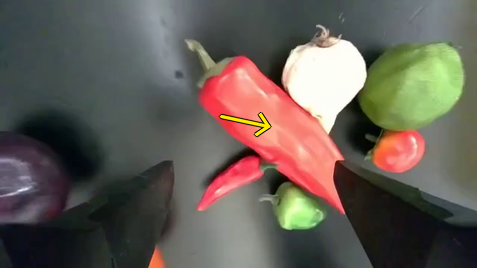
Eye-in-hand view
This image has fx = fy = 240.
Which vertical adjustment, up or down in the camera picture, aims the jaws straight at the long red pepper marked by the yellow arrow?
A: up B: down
A
